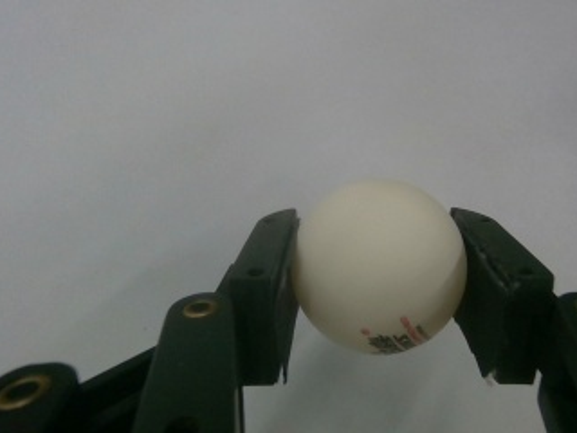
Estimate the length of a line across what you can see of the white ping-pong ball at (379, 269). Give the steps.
Physical size ≈ 3.3 cm
Edges: (379, 181), (379, 352)
Apparent size = 352 − 181 = 171 px
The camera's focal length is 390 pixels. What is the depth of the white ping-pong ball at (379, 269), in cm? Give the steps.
Depth = focal length × physical size / apparent size = 390 × 3.3 / 171 = 7.5 cm
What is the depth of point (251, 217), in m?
0.17
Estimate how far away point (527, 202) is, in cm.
19.1
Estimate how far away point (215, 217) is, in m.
0.16
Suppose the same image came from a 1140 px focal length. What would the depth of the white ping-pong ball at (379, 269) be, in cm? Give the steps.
Depth = focal length × physical size / apparent size = 1140 × 3.3 / 171 = 22.0 cm
